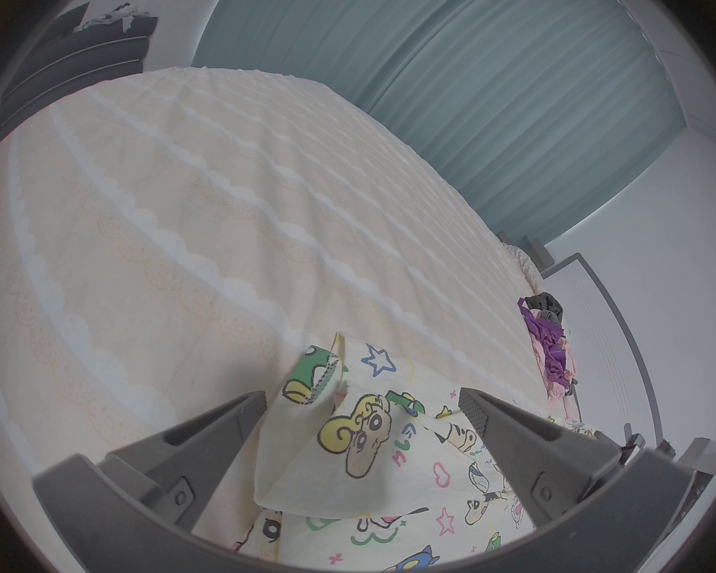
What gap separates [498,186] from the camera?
118.8cm

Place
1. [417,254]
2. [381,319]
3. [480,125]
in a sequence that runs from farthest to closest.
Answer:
[480,125], [417,254], [381,319]

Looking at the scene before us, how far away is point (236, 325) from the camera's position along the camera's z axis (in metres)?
0.10

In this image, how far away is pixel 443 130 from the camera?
1.05 m

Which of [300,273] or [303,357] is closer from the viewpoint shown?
[303,357]

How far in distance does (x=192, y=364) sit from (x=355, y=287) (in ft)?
0.43

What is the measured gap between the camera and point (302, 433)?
0.09m

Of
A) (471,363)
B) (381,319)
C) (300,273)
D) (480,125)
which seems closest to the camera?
(300,273)

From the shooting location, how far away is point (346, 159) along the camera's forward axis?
1.089 feet

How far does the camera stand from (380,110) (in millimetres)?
1042

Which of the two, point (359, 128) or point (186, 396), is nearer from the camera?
point (186, 396)

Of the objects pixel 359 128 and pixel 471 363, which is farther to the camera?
pixel 359 128

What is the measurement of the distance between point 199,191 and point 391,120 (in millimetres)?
1388

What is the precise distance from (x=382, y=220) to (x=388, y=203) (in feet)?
0.21

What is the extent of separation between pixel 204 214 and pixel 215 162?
76mm

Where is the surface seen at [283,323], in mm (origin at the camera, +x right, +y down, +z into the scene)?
(-46, 23, 122)

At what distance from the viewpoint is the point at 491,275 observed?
20.22 inches

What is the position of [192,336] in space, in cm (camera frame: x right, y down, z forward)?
(-8.6, 2.5, 8.7)

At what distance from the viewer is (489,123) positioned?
0.93m

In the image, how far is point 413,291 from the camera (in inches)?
8.96

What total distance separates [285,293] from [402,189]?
0.38 metres

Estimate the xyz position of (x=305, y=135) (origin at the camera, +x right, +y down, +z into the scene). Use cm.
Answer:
(-8.9, -25.7, 29.9)

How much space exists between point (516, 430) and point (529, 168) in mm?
1720
